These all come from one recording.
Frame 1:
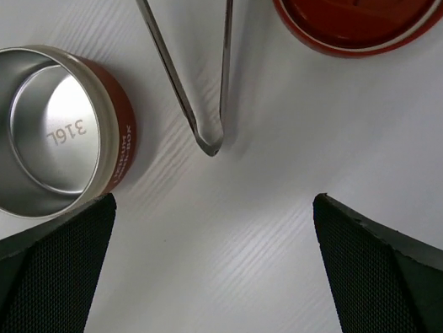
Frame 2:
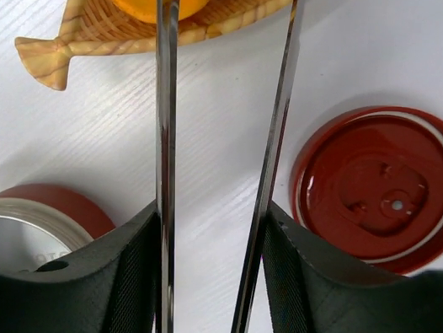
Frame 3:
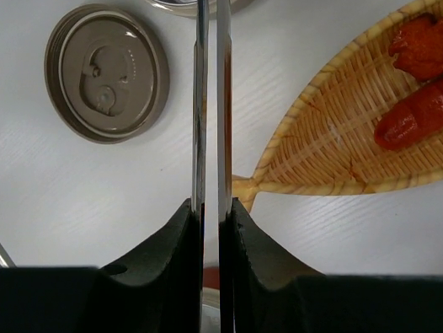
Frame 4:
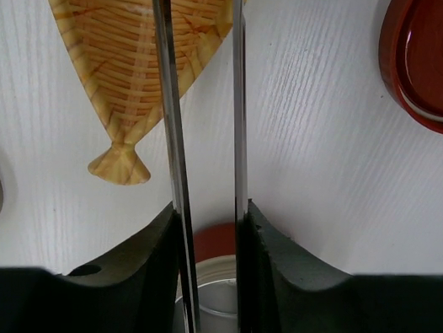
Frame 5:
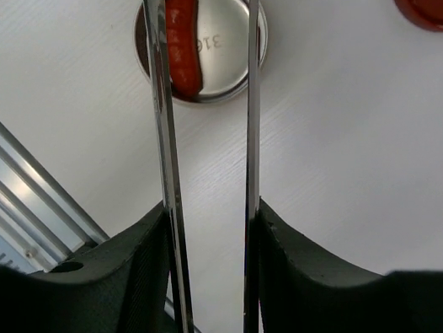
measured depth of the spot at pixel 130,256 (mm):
82
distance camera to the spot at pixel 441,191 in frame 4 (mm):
241
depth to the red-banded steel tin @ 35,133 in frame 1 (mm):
256
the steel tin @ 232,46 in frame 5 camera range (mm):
309
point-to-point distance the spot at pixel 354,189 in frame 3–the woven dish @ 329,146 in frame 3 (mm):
37
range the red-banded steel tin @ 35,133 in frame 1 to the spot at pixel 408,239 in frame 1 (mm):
261
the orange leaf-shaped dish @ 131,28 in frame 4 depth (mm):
171
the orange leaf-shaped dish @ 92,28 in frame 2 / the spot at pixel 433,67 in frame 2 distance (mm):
202
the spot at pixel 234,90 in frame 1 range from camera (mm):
234
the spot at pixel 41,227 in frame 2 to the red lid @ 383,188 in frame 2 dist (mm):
214
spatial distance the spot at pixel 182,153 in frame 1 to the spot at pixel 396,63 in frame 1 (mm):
160
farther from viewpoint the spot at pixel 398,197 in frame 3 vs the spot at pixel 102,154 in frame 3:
spot at pixel 102,154 in frame 3
